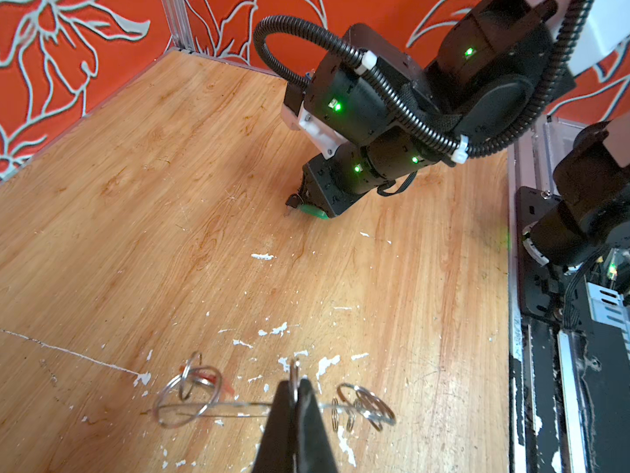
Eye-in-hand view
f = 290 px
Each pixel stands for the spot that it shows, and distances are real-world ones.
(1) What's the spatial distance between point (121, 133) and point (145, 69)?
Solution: 0.22 m
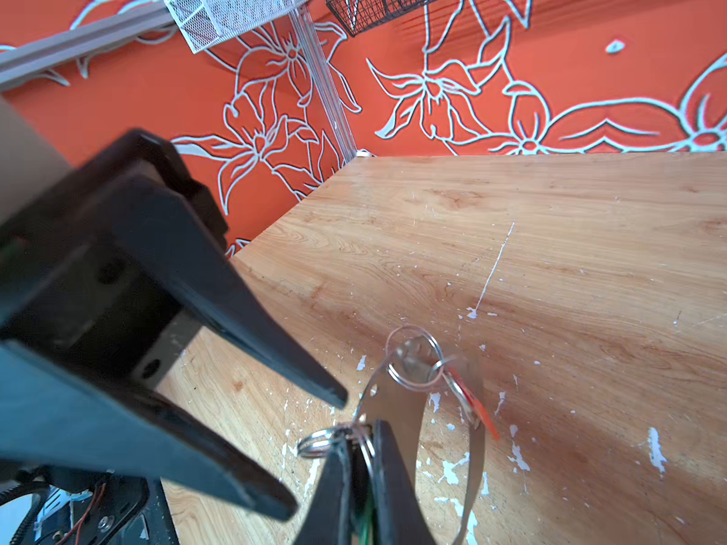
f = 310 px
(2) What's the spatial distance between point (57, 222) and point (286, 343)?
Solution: 0.07 m
